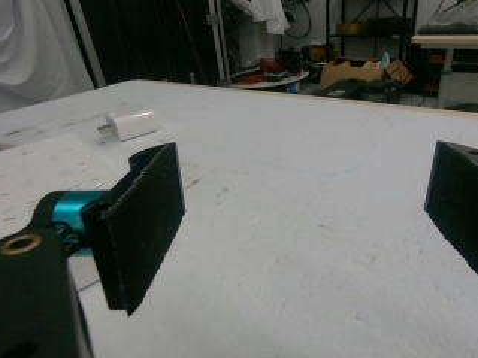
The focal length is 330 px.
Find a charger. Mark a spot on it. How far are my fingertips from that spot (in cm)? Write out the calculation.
Where the fingertips would meet: at (304, 197), depth ≈ 11.2 cm
Charger: at (130, 121), depth ≈ 38.8 cm
Forward = object depth - fingertip depth = 38.8 - 11.2 = 27.6 cm
Right of the fingertips ≈ -18.7 cm
Down from the fingertips ≈ -7.5 cm
Total distance = sqrt(forward^2 + right^2 + down^2) = sqrt(27.6^2 + (-18.7)^2 + (-7.5)^2) = 34.2 cm
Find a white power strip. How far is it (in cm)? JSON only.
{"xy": [56, 164], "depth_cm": 27.2}
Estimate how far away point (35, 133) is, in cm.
44.0
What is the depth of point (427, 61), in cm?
239.1
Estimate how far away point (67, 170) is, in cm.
26.0
